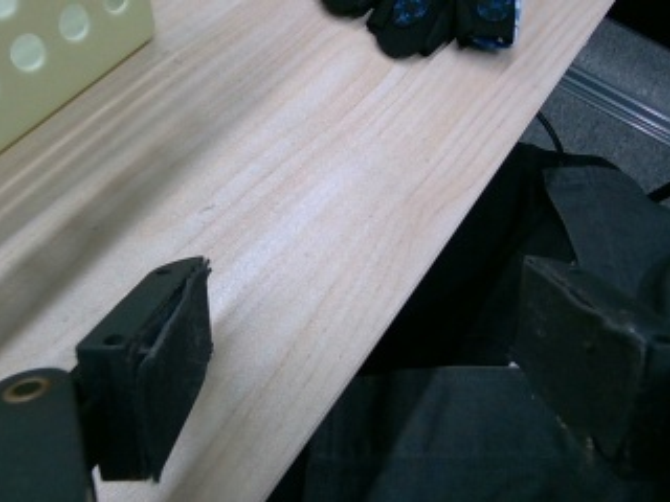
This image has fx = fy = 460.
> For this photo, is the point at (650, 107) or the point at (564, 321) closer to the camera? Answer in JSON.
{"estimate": "point at (564, 321)"}
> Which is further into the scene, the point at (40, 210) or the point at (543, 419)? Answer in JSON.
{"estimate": "point at (543, 419)"}
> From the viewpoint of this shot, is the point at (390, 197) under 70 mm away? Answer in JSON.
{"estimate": false}
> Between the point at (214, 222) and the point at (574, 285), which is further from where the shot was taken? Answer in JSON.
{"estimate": "point at (214, 222)"}
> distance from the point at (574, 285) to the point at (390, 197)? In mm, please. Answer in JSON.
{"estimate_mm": 62}
